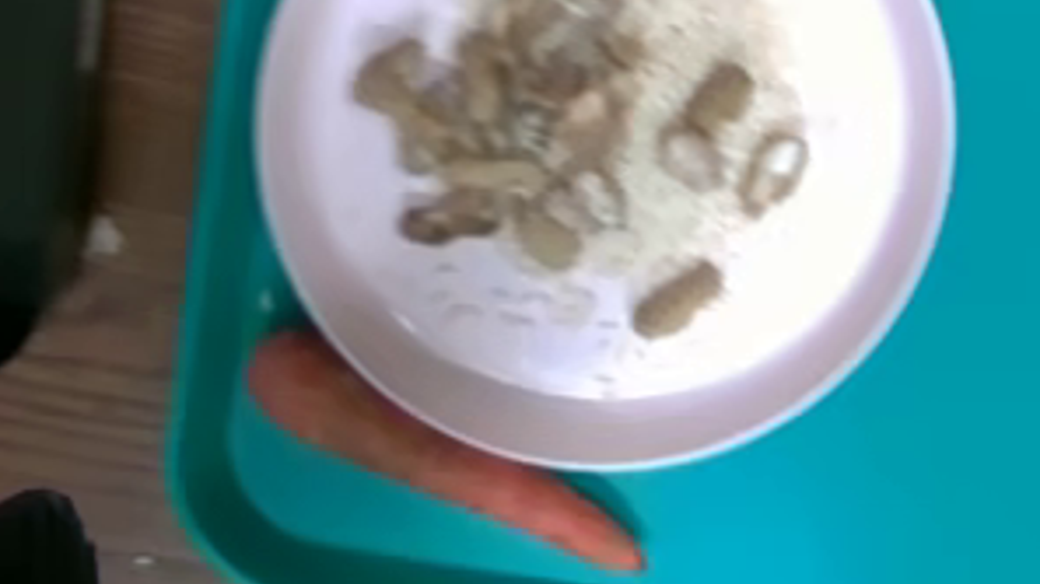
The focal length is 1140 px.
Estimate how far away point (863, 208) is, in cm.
32.3
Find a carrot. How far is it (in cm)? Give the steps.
Pixel: (327, 407)
Edge pixels: (254, 356), (622, 572)
Apparent size = √((622 - 254)² + (572 - 356)²) = 427 px
Physical size ≈ 12.3 cm
Distance from the camera = focal length × physical size / apparent size = 1140 × 12.3 / 427 = 32.8 cm
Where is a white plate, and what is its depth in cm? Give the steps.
Pixel: (505, 354)
Edge pixels: (257, 125), (950, 125)
Apparent size = 950 - 257 = 693 px
Physical size ≈ 18.5 cm
Distance from the camera = focal length × physical size / apparent size = 1140 × 18.5 / 693 = 30.4 cm
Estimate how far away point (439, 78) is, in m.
0.308
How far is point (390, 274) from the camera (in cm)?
32.0
